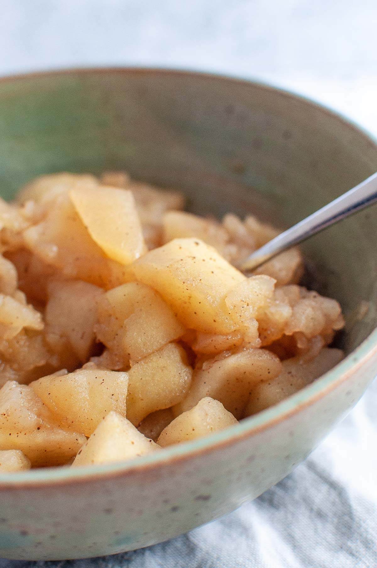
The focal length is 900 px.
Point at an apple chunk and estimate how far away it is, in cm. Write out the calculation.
Location: (191, 282)
Endpoints: (151, 250), (235, 324)
Size in pixels = √((235 − 151)² + (324 − 250)²) = 112 px
True size ≈ 3.2 cm
Depth = focal length × true size ÷ size in pixels = 900 × 3.2 ÷ 112 = 25.7 cm
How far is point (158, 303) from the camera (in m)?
0.259
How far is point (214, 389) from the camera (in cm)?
25.0
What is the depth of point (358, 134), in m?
0.288
